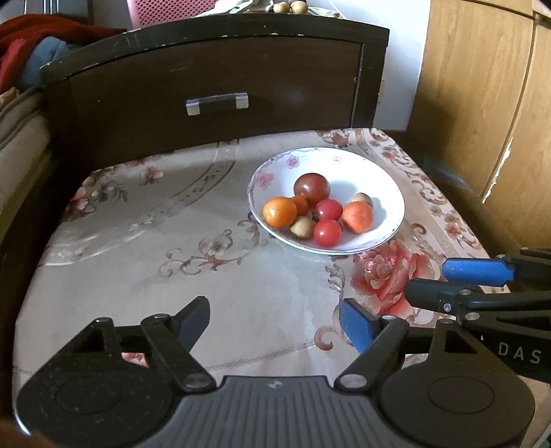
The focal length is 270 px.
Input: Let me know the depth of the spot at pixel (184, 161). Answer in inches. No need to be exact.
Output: Roughly 15 in.
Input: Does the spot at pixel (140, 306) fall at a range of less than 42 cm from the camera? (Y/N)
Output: Y.
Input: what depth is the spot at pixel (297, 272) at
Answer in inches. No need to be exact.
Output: Roughly 11 in.
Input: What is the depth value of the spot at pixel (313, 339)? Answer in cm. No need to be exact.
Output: Roughly 22 cm.
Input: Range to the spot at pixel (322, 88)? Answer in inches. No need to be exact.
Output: Roughly 15 in.
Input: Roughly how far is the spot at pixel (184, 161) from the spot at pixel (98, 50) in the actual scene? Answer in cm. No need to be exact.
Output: Roughly 23 cm.
